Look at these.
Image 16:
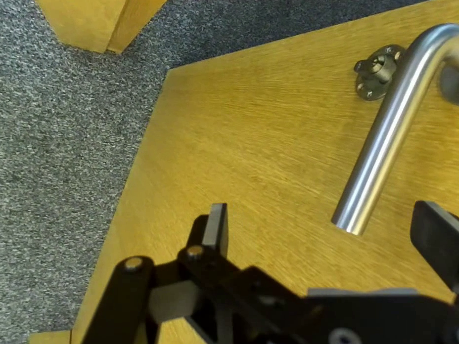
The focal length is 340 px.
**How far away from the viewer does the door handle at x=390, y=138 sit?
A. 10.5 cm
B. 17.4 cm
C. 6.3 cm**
B

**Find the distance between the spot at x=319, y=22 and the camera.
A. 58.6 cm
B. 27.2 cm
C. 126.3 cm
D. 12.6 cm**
C

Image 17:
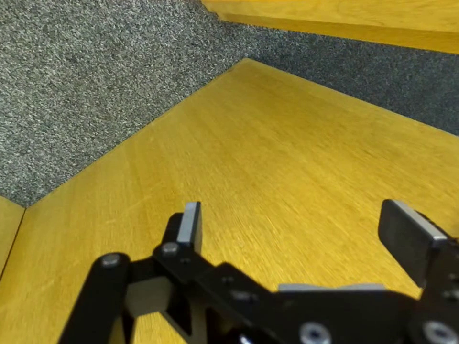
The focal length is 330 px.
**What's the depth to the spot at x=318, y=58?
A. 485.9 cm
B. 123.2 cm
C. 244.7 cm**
B

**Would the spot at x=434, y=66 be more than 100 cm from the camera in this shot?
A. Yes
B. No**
A

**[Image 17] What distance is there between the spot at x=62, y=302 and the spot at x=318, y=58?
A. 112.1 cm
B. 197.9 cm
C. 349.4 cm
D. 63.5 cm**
A

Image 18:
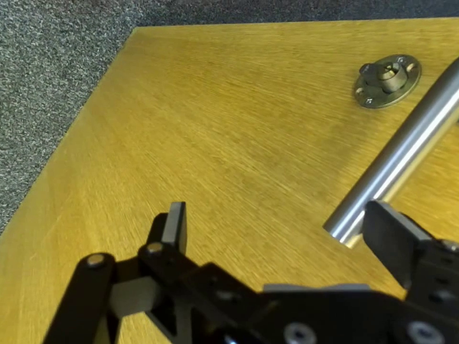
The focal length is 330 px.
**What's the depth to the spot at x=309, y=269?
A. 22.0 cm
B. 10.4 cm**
A

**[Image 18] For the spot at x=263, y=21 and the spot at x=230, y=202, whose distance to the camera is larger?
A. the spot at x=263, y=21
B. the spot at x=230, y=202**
A

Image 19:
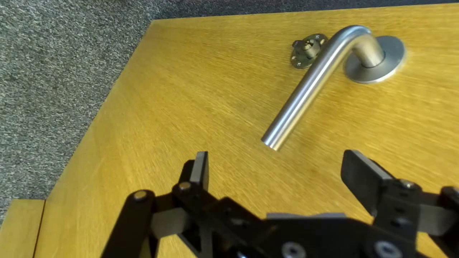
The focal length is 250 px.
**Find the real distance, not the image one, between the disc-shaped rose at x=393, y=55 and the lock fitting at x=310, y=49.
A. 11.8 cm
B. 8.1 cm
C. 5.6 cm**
B

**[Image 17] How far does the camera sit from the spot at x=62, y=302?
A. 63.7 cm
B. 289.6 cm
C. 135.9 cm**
A

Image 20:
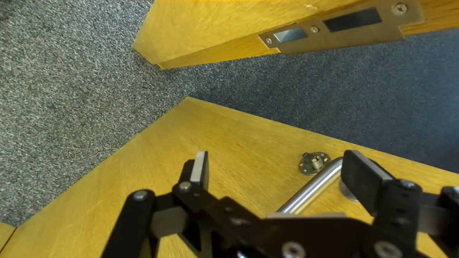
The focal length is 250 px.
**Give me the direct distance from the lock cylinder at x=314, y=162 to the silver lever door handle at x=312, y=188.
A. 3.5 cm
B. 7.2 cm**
B

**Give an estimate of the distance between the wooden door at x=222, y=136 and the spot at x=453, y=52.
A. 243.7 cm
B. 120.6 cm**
A

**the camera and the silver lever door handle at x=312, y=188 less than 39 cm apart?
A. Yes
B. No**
A

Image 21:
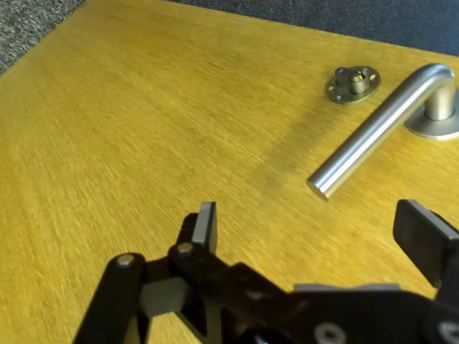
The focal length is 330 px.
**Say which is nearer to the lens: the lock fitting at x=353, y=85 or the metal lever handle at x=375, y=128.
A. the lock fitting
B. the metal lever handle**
B

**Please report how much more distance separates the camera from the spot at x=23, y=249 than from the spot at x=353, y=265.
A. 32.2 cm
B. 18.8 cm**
B

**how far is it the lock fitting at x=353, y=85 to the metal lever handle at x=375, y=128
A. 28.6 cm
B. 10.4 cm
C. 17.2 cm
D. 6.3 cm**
B

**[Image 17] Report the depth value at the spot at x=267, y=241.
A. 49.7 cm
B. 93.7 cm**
A

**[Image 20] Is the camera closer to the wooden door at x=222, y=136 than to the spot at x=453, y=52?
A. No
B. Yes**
B

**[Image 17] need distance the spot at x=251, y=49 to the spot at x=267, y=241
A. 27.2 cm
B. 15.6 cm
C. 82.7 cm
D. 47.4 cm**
C

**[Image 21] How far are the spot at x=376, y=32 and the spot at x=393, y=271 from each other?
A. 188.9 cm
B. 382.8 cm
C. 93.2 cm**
A

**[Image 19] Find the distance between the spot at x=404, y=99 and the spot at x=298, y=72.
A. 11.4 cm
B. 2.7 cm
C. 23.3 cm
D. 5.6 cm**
A

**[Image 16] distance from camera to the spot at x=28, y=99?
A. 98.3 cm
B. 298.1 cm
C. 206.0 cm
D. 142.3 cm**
A

